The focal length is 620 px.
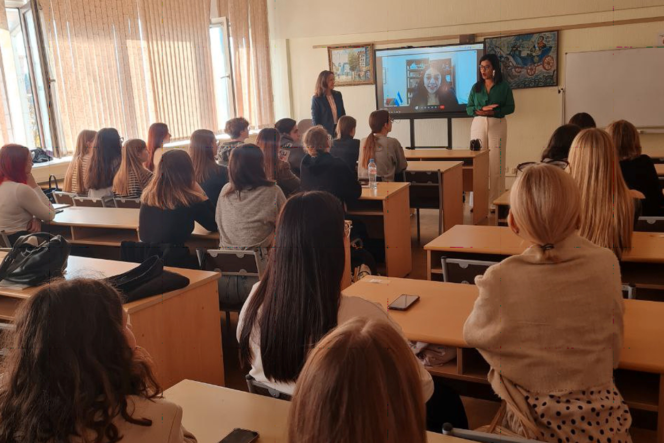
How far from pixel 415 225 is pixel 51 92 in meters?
3.78

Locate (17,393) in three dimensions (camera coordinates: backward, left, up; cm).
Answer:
(-112, 56, -31)

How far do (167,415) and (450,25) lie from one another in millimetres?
7488

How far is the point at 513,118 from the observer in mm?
7887

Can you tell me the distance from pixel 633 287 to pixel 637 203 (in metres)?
0.92

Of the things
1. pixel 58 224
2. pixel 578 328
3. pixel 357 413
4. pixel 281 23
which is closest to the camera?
pixel 357 413

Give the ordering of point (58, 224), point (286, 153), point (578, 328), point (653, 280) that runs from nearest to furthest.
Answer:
1. point (578, 328)
2. point (653, 280)
3. point (58, 224)
4. point (286, 153)

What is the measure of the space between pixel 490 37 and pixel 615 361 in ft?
21.9

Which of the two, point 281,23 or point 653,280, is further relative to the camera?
point 281,23

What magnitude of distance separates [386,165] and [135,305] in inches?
124

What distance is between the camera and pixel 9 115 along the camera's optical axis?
220 inches

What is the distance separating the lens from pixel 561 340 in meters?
1.58

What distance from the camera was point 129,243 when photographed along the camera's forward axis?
3.49 meters

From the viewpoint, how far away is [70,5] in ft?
20.1

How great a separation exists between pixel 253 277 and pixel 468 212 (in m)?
3.93

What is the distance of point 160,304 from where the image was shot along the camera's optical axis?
2510 millimetres

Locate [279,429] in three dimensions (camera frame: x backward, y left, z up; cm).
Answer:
(-145, 12, -48)

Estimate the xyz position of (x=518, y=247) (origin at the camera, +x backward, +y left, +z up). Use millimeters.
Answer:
(-2898, -864, -122)

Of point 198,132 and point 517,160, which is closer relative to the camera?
point 198,132

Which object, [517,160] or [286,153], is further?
[517,160]

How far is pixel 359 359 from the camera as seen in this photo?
2.58 ft

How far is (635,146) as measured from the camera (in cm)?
340

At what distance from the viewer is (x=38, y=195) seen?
384 cm
